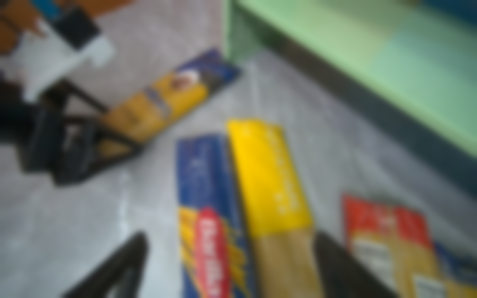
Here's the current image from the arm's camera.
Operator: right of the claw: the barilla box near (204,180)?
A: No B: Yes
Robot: A
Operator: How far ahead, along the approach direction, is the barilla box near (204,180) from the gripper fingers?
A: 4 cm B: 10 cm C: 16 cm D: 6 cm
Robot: B
